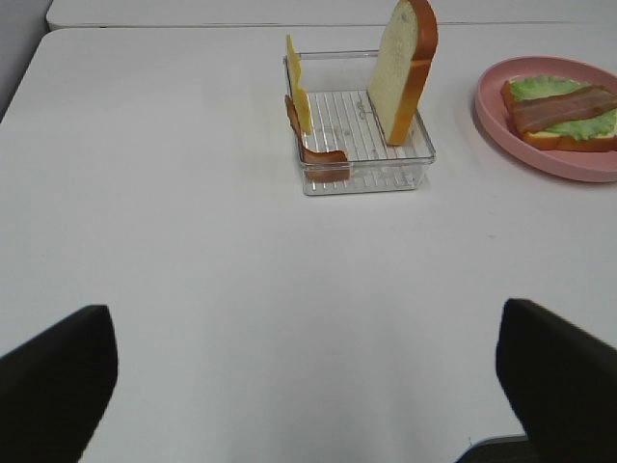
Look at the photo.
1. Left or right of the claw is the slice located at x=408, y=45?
right
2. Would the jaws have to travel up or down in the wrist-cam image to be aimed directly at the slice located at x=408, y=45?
up
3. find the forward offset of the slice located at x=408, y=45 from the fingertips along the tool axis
39.2 cm
